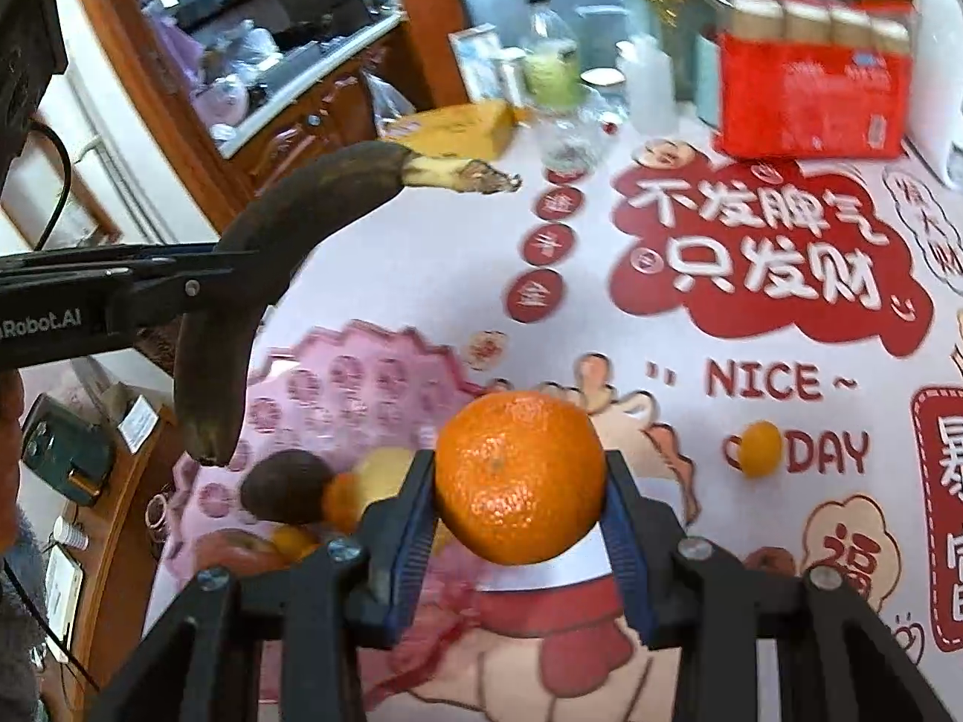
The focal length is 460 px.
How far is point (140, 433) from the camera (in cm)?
94.6
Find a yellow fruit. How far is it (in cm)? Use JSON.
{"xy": [761, 447], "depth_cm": 24.8}
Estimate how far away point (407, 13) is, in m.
0.55
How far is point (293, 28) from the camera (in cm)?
149.6
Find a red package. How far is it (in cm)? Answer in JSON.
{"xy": [790, 97], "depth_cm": 38.4}
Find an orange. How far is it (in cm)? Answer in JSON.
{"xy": [522, 467], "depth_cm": 10.0}
